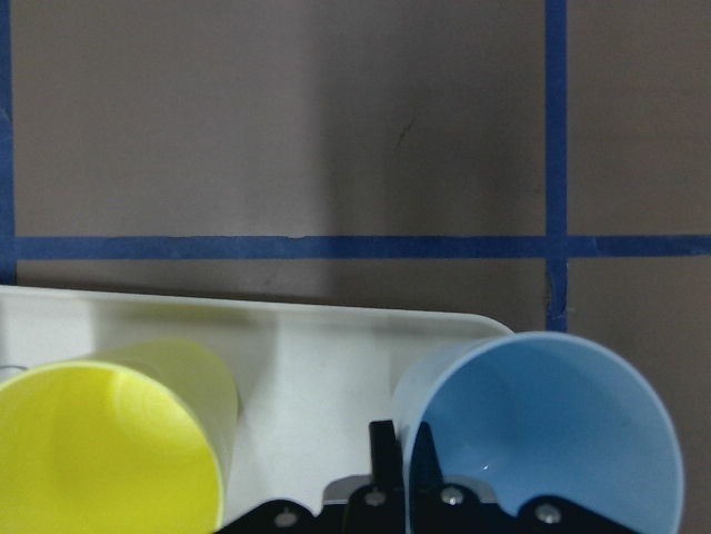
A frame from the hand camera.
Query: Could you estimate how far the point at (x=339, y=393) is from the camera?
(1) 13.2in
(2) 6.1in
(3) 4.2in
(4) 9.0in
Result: 4
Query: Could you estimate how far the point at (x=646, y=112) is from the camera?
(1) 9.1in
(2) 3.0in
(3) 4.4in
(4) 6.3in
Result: 1
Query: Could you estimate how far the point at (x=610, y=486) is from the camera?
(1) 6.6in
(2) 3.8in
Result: 1
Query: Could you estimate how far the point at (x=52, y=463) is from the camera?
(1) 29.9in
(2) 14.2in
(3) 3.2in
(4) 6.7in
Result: 4
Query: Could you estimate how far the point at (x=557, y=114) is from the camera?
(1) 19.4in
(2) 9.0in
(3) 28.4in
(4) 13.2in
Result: 2
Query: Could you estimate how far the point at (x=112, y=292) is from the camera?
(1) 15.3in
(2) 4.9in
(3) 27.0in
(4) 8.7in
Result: 4
